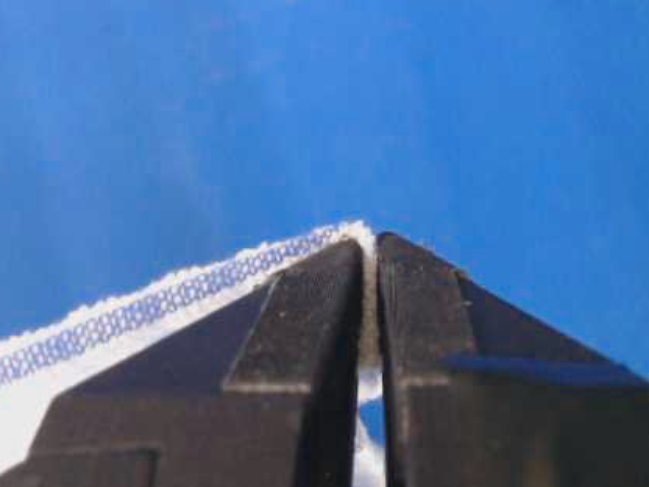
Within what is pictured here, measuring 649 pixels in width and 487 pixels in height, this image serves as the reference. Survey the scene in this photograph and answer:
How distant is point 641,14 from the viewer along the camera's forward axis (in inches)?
12.28

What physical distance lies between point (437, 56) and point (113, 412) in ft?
0.808

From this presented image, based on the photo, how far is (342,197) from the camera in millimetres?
297

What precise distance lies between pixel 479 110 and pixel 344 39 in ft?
0.154

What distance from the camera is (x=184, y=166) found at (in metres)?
0.300

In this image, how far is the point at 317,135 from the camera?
302mm

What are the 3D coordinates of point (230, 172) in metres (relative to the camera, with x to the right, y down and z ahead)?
(-0.028, -0.021, 0.299)

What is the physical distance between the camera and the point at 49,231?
0.967 feet

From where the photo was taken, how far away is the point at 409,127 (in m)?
0.303

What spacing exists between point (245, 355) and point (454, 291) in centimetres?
3.1

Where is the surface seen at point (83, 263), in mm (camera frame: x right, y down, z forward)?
(-68, 6, 293)

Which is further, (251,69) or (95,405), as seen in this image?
(251,69)

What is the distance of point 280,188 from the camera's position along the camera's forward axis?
0.978ft

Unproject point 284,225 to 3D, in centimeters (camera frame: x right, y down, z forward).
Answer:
(-1.1, -0.5, 29.5)

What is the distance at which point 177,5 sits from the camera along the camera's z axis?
1.024 ft

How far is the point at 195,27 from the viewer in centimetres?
31.0

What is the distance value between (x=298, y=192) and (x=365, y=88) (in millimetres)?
39

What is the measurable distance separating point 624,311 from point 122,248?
14.5 centimetres

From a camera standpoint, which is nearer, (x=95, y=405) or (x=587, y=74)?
(x=95, y=405)

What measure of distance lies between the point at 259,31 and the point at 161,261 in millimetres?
77
